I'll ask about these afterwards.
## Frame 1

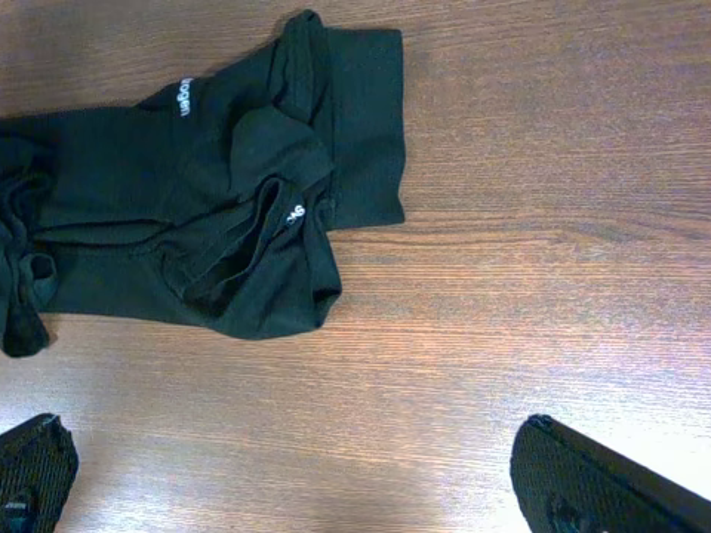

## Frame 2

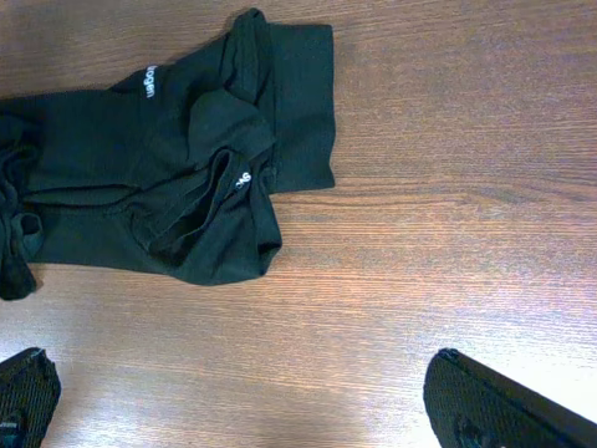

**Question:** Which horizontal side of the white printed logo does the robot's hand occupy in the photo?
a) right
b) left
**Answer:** a

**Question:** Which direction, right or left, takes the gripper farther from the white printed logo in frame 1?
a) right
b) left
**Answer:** a

